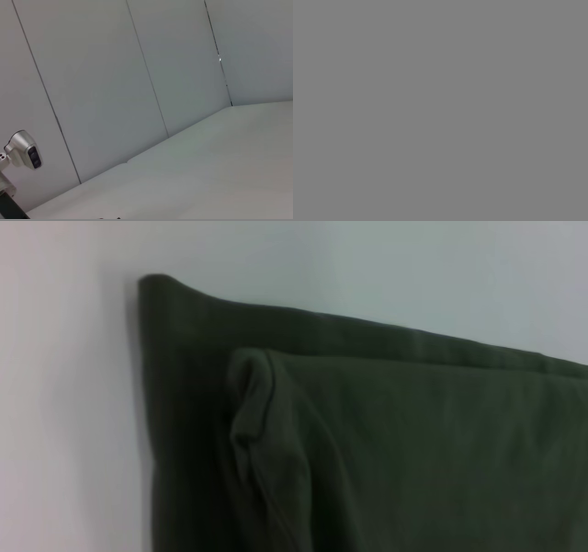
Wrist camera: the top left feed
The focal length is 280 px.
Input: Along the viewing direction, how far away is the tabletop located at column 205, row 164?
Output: 72.0 cm.
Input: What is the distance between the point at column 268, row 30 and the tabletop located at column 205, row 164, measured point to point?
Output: 59.3 cm.
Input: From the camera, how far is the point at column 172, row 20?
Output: 111.5 cm.
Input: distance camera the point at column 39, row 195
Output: 84.8 cm.
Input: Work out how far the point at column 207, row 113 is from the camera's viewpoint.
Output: 121.5 cm.
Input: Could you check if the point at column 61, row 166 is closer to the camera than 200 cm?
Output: Yep.
